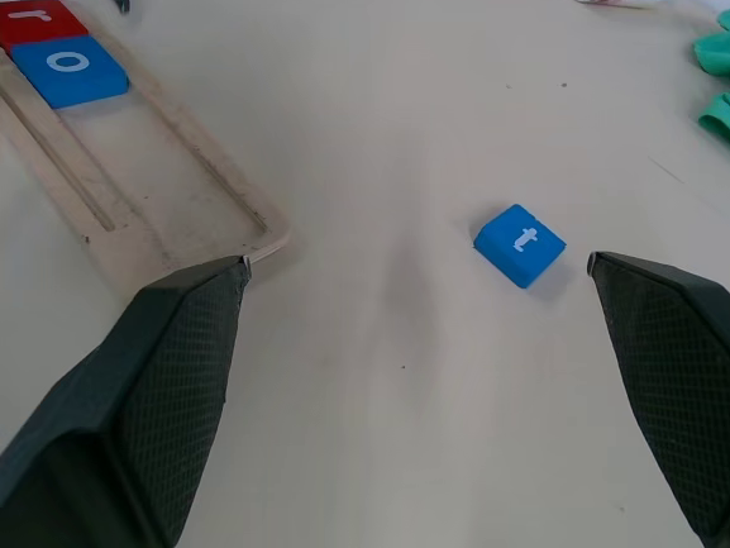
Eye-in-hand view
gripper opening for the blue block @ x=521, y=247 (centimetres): 2.9
